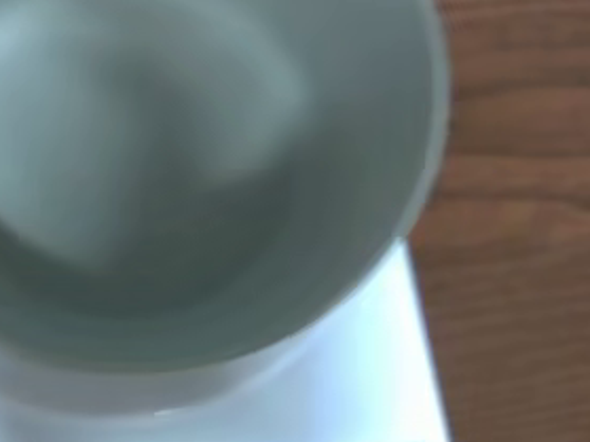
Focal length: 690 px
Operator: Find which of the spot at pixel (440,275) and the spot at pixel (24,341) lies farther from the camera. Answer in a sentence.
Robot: That would be the spot at pixel (440,275).
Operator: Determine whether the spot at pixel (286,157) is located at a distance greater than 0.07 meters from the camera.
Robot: yep
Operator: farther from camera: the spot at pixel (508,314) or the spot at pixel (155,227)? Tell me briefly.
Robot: the spot at pixel (508,314)
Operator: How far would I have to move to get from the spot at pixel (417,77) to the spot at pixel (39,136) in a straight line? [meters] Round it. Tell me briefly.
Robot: Straight line: 0.09 meters.
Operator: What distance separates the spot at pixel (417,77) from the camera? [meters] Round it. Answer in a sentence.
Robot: It's about 0.14 meters away.
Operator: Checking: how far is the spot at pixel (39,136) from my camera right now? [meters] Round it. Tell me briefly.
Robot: Close to 0.16 meters.
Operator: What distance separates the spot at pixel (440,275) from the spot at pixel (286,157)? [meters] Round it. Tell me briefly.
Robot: Looks like 0.08 meters.
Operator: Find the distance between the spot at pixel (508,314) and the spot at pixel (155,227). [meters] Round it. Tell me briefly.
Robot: About 0.12 meters.
